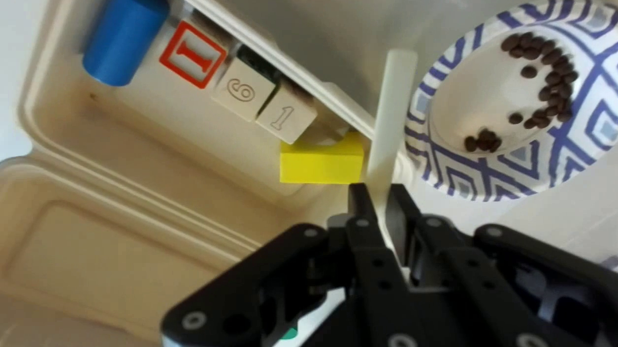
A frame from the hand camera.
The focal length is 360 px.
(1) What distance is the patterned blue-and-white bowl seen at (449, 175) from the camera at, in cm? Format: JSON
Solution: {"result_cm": 27.4}
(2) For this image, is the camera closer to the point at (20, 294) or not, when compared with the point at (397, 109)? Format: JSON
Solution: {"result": false}
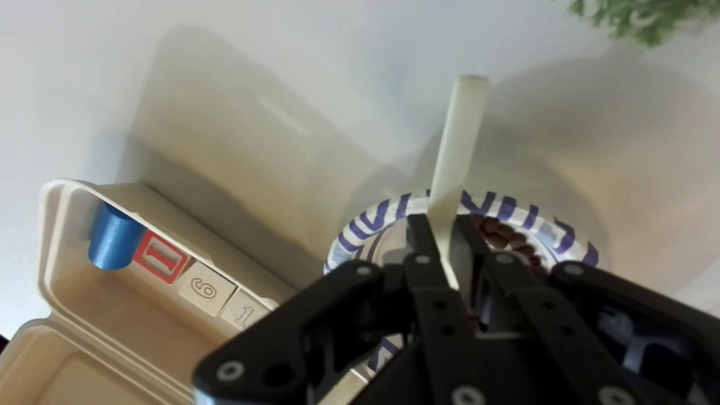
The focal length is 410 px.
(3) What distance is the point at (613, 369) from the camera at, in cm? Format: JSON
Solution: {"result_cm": 7.4}
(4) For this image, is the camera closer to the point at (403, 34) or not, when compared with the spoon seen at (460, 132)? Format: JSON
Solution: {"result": false}
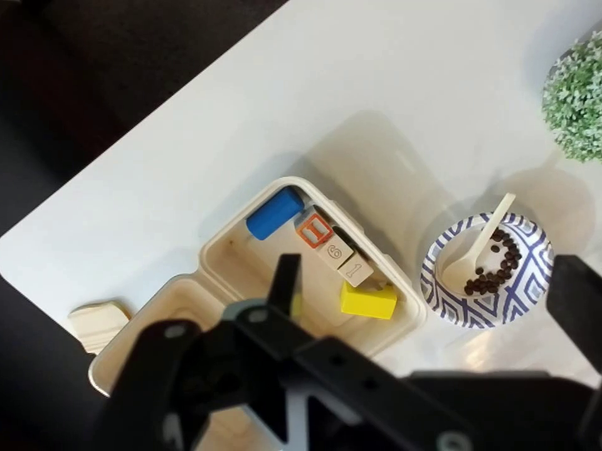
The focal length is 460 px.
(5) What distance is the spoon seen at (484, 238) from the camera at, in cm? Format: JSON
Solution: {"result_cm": 48.9}
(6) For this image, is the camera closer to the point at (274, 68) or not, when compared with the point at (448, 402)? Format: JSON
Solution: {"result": false}
